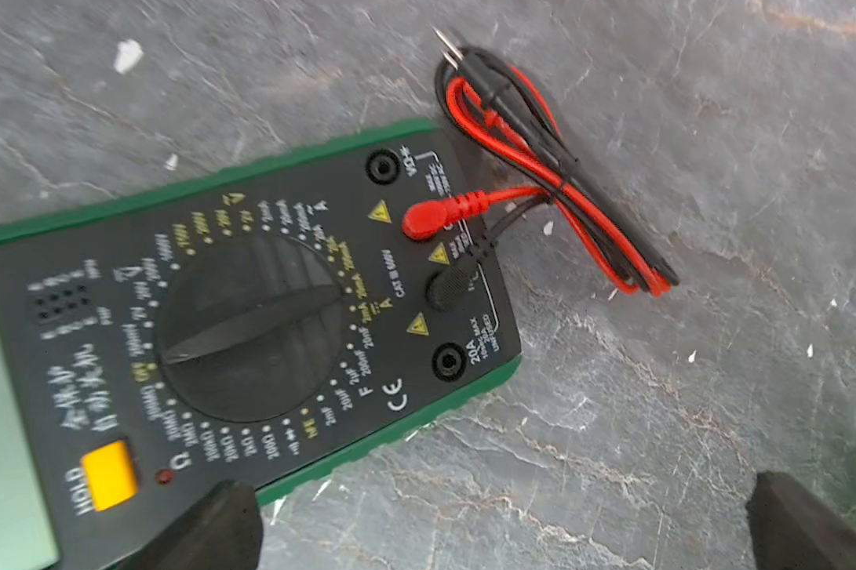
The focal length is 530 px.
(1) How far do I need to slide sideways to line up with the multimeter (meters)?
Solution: My estimate is 0.111 m left.
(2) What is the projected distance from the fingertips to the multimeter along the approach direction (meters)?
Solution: About 0.027 m.
